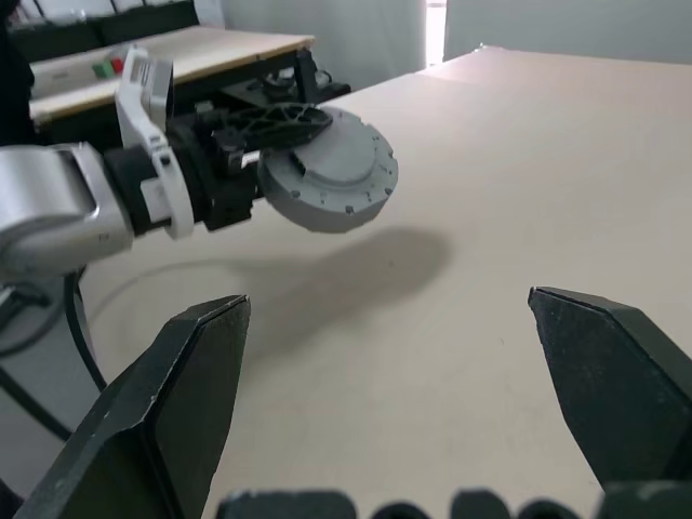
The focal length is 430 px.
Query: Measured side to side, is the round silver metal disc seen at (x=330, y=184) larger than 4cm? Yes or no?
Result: Yes.
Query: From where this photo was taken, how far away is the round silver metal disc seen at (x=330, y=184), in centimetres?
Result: 25.4cm.
